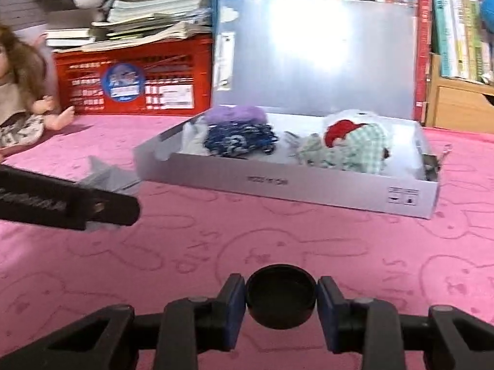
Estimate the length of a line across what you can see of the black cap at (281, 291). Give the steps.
Real span ≈ 2.6 cm
Edges: (281, 264), (281, 329)
Span in pixels = 329 - 264 = 65 px
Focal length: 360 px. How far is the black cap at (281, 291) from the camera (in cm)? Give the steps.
Depth = focal length × real span / span in pixels = 360 × 2.6 / 65 = 14.4 cm
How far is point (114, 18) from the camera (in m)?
0.567
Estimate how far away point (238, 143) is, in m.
0.409
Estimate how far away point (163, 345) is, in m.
0.070
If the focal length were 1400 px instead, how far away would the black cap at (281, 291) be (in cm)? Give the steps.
Depth = focal length × real span / span in pixels = 1400 × 2.6 / 65 = 56.0 cm
